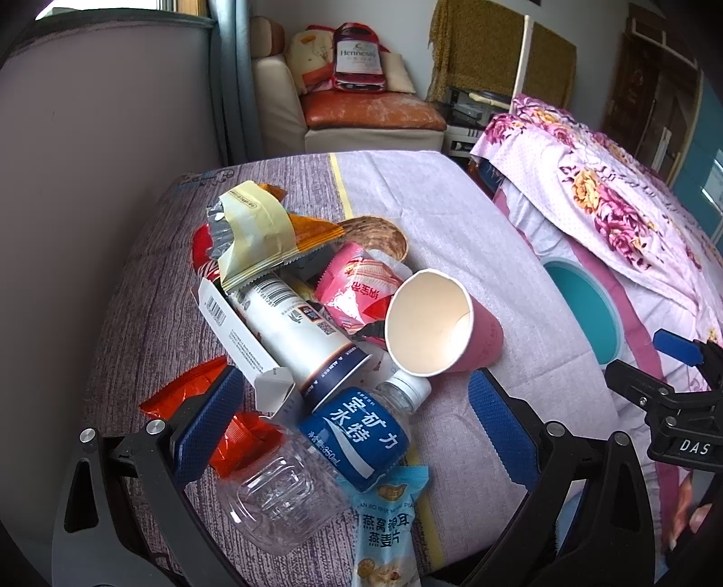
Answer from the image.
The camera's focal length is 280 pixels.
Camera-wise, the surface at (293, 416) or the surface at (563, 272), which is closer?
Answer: The surface at (293, 416) is nearer.
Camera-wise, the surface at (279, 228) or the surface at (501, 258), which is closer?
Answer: The surface at (279, 228) is nearer.
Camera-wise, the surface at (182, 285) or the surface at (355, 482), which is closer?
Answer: The surface at (355, 482) is nearer.
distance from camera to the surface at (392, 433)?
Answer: That's 145 millimetres.
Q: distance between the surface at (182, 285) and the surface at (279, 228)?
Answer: Roughly 175 millimetres.
